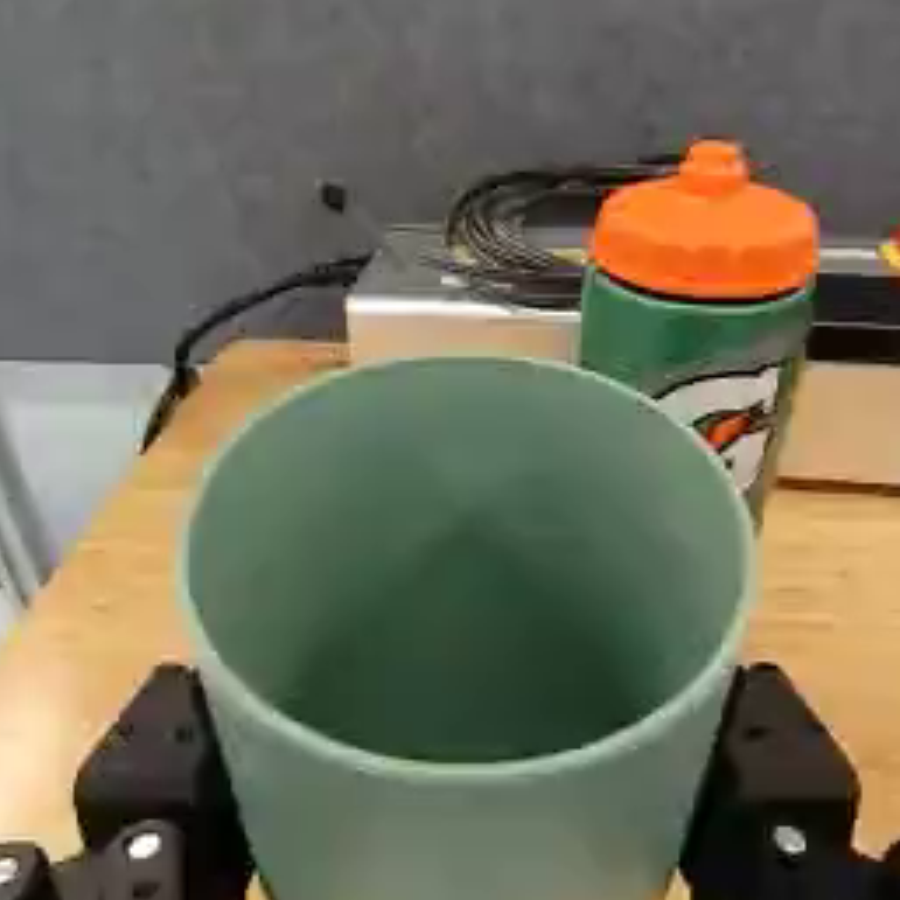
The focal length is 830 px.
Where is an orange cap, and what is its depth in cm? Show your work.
Pixel: (709, 232)
Edge pixels: (599, 212), (815, 225)
Size in the image = √((815 − 599)² + (225 − 212)²) = 216 px
True size ≈ 6.4 cm
Distance from the camera = focal length × true size ÷ size in the image = 830 × 6.4 ÷ 216 = 24.6 cm
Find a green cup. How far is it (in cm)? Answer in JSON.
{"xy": [467, 572], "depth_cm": 16.4}
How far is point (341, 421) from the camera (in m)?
0.138
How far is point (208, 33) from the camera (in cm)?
56.7
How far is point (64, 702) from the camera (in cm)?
36.2
